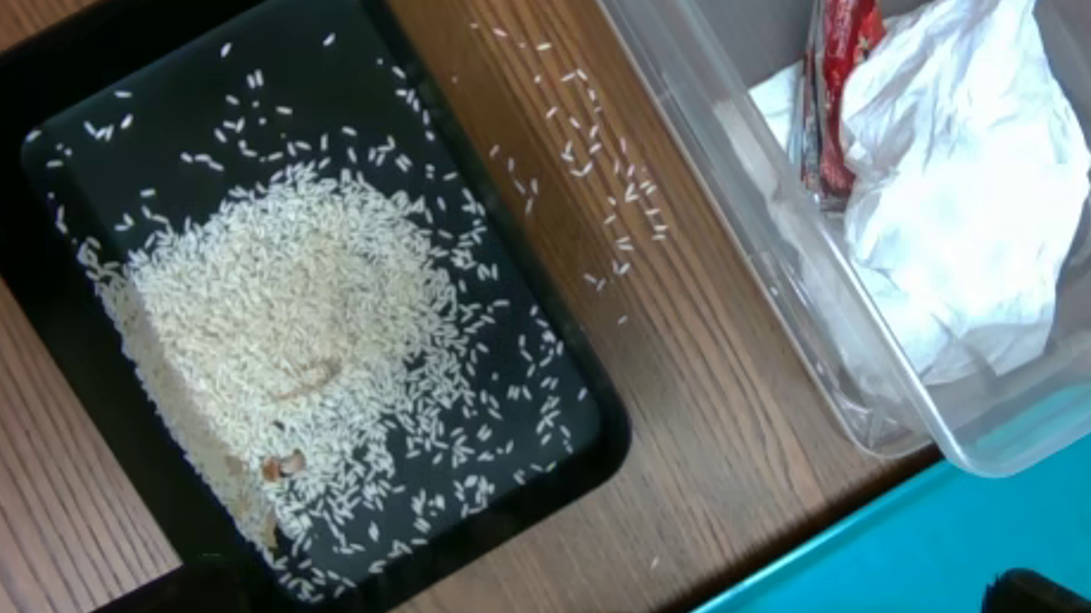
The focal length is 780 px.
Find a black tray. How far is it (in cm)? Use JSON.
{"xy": [117, 48], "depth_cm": 33.0}
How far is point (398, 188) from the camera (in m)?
0.35
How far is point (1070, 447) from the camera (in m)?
0.38
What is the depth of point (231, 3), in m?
0.34
